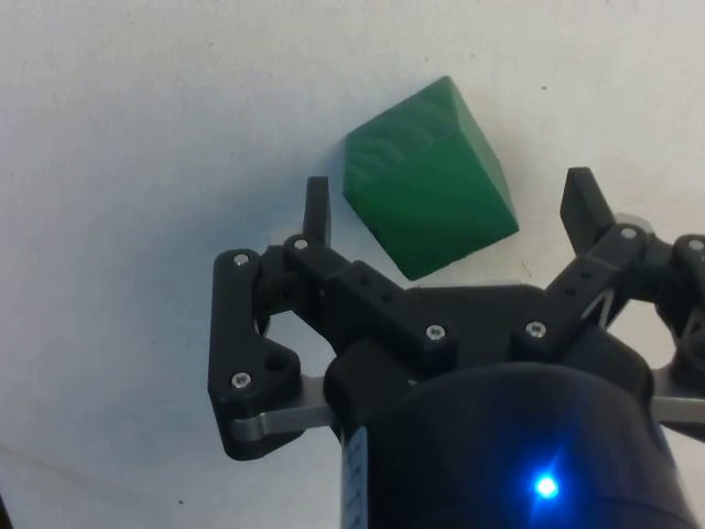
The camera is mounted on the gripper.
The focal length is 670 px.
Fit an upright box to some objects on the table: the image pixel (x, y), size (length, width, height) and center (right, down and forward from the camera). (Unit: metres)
1. green wooden block: [422, 174], [0.051, 0.050, 0.051], [0.030, -0.036, 0.268] m

